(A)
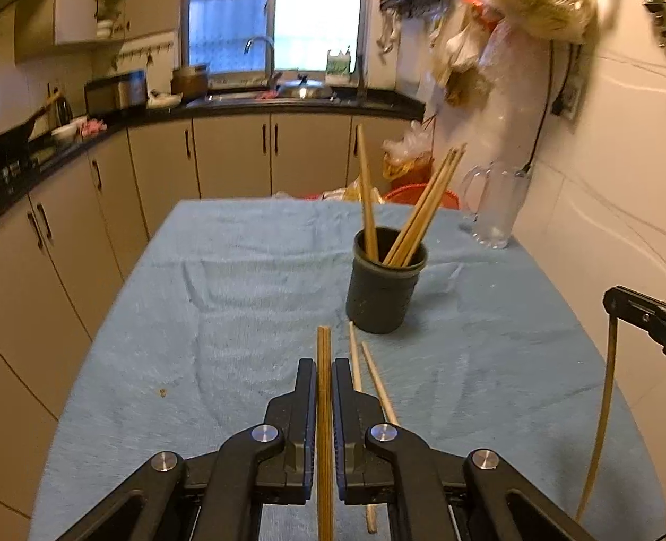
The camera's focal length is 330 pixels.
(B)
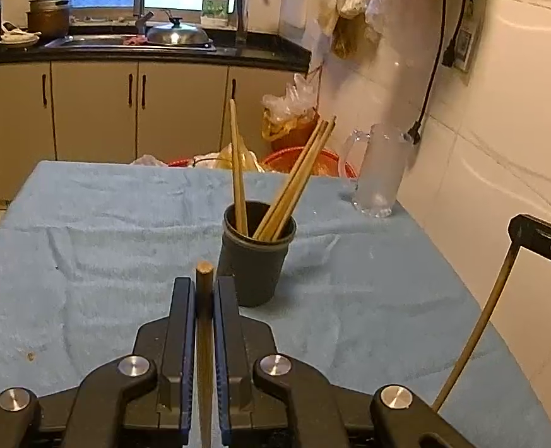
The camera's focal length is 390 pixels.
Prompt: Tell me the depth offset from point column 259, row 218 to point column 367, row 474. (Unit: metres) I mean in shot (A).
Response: -0.505

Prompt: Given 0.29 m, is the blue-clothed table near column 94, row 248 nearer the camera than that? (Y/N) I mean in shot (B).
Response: N

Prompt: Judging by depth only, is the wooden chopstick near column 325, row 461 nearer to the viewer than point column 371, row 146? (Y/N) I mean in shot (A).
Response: Y

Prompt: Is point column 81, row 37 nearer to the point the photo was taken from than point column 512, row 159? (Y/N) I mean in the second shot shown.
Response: N

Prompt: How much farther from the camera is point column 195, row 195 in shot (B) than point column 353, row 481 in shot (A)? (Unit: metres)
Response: 0.572

